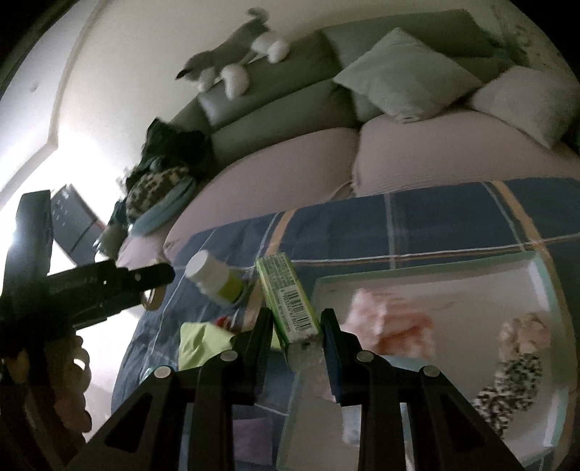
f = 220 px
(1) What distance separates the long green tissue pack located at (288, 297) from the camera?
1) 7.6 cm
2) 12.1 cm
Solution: 2) 12.1 cm
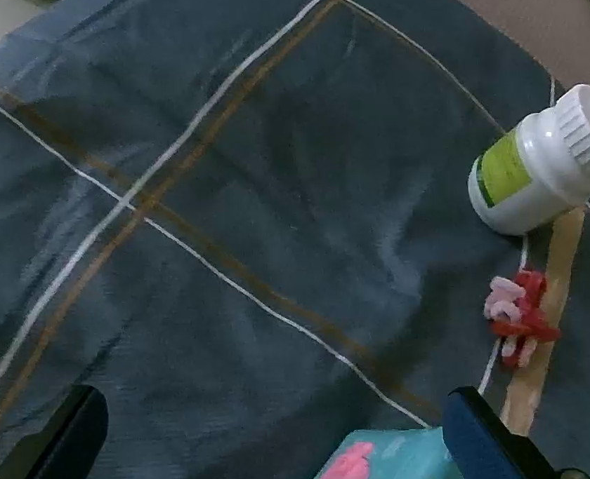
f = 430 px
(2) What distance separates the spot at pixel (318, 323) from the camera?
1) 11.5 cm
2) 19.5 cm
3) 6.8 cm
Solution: 2) 19.5 cm
